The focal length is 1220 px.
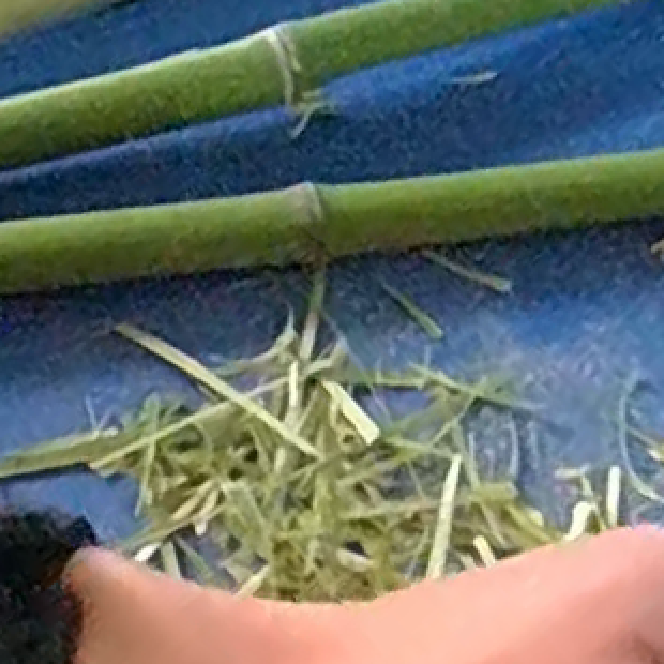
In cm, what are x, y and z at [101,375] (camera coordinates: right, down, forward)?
(-6.5, 1.2, 33.8)

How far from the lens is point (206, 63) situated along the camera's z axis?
0.367 m

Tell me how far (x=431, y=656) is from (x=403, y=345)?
0.422ft

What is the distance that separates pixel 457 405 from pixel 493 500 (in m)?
0.029

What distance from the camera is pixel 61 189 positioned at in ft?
1.214

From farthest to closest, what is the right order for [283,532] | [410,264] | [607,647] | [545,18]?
[545,18], [410,264], [283,532], [607,647]

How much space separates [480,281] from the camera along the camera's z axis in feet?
1.194

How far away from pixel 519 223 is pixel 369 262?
0.046 meters

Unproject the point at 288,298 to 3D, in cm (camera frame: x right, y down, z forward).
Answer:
(-1.3, -1.0, 35.2)

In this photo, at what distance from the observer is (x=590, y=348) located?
356 millimetres

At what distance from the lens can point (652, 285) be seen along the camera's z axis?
36.9 centimetres

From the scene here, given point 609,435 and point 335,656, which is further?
point 609,435

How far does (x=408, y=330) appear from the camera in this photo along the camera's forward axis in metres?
0.353

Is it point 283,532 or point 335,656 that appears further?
point 283,532

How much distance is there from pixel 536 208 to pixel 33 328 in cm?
15.1

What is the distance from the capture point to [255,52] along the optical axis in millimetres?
371

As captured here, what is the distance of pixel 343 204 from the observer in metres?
0.355

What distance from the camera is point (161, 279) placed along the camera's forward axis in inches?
13.64

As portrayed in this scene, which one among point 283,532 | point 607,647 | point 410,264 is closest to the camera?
point 607,647

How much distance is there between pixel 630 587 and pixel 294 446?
0.370ft

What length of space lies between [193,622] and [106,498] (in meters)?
0.090

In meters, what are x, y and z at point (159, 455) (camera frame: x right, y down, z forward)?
(-0.046, 0.033, 0.323)

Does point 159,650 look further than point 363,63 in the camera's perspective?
No
